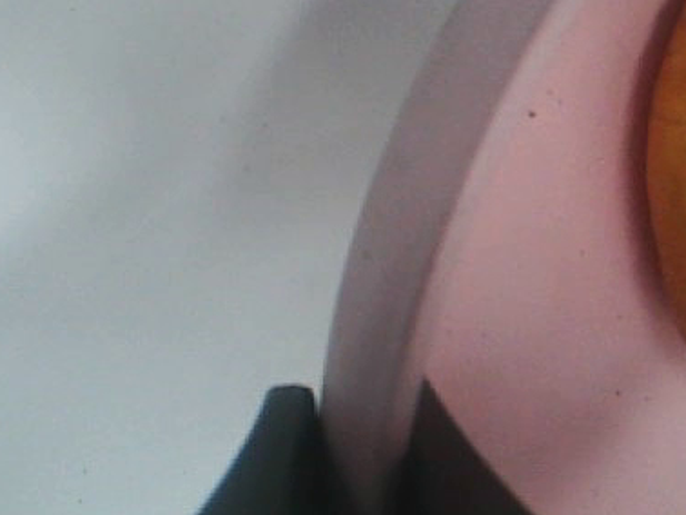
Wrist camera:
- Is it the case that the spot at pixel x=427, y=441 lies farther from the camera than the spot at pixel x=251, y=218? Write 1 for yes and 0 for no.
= 0
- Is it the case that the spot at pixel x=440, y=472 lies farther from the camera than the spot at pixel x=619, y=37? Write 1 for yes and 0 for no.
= 0
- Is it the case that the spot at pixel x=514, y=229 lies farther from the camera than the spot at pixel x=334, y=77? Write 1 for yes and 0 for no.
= 0
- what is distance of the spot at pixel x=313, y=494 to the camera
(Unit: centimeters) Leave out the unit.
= 9.9
